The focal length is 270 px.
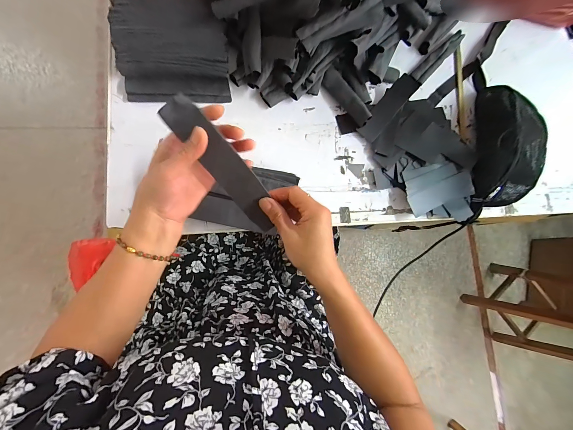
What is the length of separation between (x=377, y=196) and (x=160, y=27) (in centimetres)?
52.8

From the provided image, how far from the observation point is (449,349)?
1358 mm

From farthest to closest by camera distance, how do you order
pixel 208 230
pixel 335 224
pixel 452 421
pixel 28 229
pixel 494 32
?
pixel 452 421, pixel 28 229, pixel 494 32, pixel 335 224, pixel 208 230

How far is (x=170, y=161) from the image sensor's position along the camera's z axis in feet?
0.906

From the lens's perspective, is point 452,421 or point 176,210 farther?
point 452,421

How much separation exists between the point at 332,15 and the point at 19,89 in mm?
1528

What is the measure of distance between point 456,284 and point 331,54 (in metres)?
1.402

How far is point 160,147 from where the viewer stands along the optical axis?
306 mm

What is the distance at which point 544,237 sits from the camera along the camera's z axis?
4.888 feet

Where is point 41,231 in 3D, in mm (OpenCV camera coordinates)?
(-1062, 71, 1152)

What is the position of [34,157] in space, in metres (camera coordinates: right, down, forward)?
(-1.148, -0.263, 1.211)

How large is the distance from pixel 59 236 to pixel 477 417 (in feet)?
6.964

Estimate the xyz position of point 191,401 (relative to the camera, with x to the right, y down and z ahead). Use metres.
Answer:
(-0.079, 0.155, 0.222)

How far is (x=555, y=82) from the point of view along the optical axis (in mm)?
689

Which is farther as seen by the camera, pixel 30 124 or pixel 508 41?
pixel 30 124

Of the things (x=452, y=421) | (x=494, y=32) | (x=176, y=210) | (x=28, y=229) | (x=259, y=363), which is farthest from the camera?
(x=452, y=421)

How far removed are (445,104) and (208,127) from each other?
1.898 feet

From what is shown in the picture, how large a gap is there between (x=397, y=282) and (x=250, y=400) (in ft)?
4.272

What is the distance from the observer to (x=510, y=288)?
150.2 centimetres

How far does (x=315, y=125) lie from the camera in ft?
1.822

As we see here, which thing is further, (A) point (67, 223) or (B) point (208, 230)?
(A) point (67, 223)

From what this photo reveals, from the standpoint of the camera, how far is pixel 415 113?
22.60 inches

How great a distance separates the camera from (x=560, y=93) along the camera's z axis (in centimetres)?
68.8
